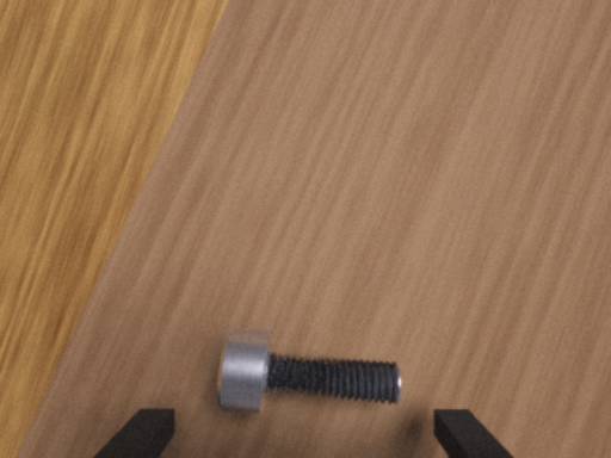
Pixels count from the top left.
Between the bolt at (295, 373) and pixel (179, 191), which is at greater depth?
Pixel (179, 191).
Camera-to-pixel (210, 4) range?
182 mm.
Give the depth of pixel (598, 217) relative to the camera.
171 mm.
